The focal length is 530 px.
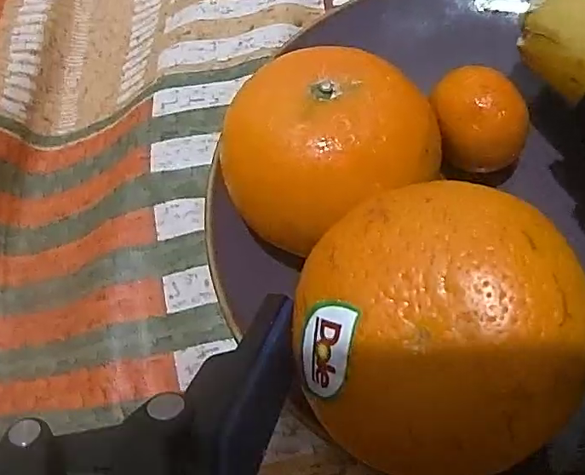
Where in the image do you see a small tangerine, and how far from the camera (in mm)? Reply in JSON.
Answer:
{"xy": [479, 117], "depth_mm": 143}

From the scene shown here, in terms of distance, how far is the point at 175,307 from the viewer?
6.48 inches

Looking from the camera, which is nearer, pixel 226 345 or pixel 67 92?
pixel 226 345

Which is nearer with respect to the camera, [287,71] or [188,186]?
[287,71]

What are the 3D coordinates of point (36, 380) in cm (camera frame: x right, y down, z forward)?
(-9.3, 5.1, 16.5)

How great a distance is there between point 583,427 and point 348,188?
9.0cm

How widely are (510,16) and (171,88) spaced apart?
0.453 feet

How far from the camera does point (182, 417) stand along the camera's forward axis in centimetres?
8.1

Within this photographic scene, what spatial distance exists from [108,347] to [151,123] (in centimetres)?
8.2

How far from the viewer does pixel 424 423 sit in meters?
0.09

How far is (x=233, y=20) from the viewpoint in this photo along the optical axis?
0.691ft

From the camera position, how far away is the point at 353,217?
10.8cm

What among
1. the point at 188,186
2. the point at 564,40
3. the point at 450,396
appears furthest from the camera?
the point at 188,186

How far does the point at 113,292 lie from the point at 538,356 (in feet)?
0.44

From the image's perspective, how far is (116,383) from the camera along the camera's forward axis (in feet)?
0.52

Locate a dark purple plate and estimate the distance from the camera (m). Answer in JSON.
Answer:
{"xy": [420, 20], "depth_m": 0.188}

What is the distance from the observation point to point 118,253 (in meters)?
0.17

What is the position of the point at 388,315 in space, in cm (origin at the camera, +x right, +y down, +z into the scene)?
(1.7, 1.4, 9.1)

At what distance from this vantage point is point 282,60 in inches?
5.70

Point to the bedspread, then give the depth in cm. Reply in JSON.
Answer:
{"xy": [105, 45], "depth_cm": 23.3}
